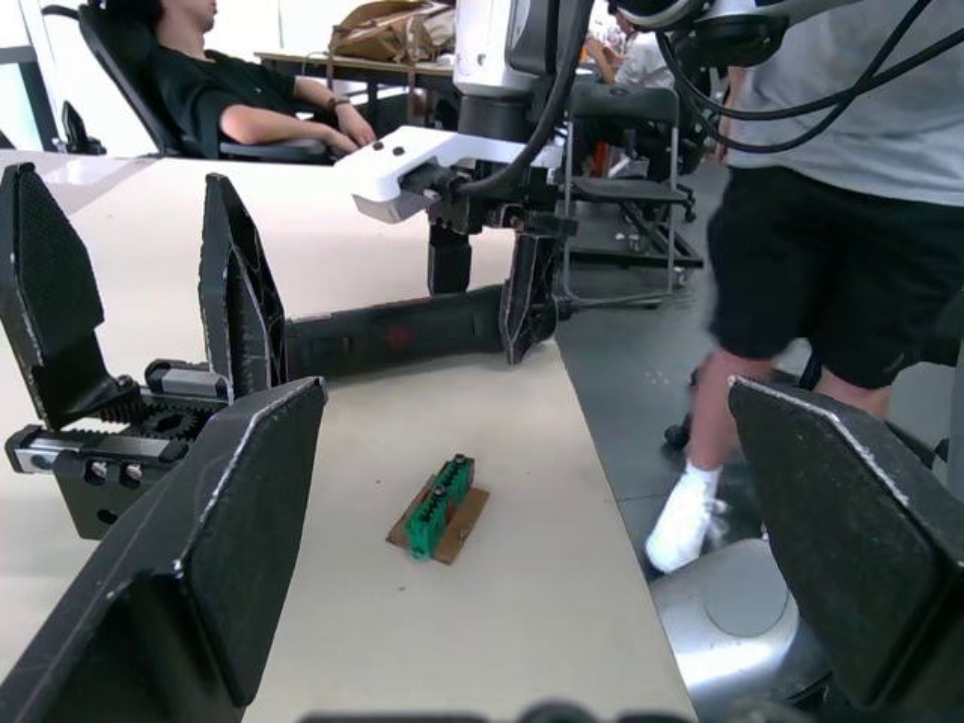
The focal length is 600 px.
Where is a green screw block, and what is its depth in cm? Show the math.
Location: (430, 518)
Edge pixels: (411, 552), (466, 456)
Size in the image = √((466 - 411)² + (552 - 456)²) = 111 px
Actual size ≈ 4.5 cm
Depth = focal length · actual size / size in the image = 600 · 4.5 / 111 = 24.3 cm
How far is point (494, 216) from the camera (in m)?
0.307
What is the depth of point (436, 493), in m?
0.231
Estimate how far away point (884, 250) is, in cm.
81.5
